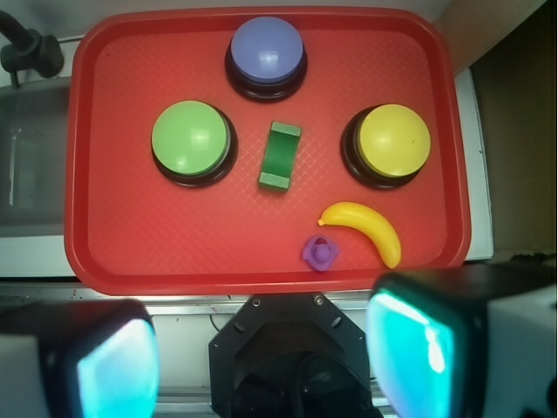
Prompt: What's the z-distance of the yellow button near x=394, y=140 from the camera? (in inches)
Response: 10.4 in

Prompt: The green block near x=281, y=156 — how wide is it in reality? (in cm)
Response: 2.9 cm

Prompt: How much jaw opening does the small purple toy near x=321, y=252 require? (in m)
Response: 0.031 m

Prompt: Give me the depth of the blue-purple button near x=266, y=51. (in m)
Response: 0.272 m

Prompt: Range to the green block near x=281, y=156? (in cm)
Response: 28.6 cm

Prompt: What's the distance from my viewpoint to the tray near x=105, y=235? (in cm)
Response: 28.8 cm

